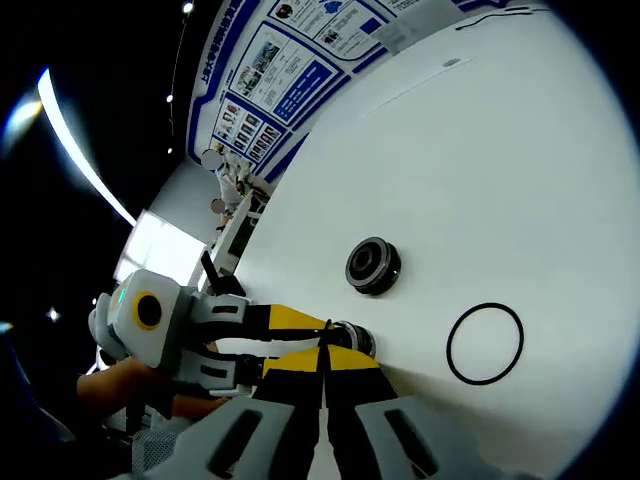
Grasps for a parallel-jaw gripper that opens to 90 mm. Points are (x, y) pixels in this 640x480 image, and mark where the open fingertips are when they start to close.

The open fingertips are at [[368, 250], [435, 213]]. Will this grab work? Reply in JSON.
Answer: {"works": false, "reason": "finger_hits_object"}

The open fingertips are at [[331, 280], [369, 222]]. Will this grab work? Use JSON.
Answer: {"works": false, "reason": "misses"}

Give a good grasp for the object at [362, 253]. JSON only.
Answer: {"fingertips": [[352, 303], [398, 233]]}

